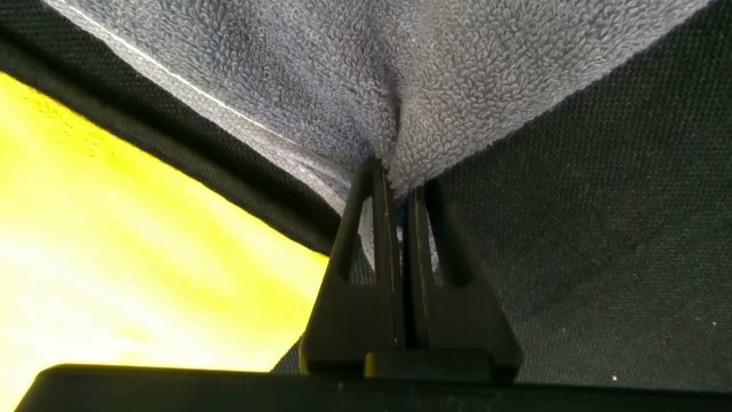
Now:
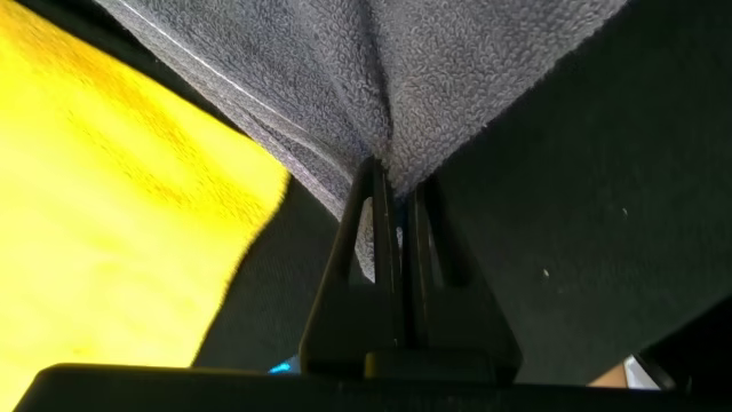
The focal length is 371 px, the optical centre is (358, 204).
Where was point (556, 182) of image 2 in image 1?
[643, 297]
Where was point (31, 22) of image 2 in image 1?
[65, 118]
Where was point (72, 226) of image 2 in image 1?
[97, 317]
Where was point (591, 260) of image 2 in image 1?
[674, 376]
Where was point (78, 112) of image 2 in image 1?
[111, 213]
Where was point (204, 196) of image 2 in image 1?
[247, 299]
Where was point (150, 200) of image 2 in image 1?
[186, 301]
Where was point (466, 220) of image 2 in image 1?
[535, 328]
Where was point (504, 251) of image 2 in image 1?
[575, 360]
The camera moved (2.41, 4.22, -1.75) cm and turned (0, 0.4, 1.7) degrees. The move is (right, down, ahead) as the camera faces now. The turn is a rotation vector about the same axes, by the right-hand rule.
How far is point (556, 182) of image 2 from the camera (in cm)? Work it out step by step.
Same point in image 1: (643, 297)
Lens distortion: small
Without the rotation = (643, 297) rotated by (0, -0.4, -1.7) degrees = (642, 288)
Disparity in y = 288 - 182 = 106 px
Pixels from centre = 288 - 204 = 84 px
Depth = (focal length · move down - pixels from centre · move ahead) / disparity = (371 · 4.22 - 84 · (-1.75)) / 106 = (1565.62 - (-147)) / 106 = 1712.62 / 106 = 16.2 cm
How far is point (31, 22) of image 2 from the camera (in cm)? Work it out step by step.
Same point in image 1: (65, 118)
Lens distortion: small
Without the rotation = (65, 118) rotated by (0, -0.4, -1.7) degrees = (58, 126)
Disparity in y = 126 - 22 = 104 px
Pixels from centre = 126 - 204 = -78 px
Depth = (focal length · move down - pixels from centre · move ahead) / disparity = (371 · 4.22 - (-78) · (-1.75)) / 104 = (1565.62 - 136.5) / 104 = 1429.12 / 104 = 13.7 cm
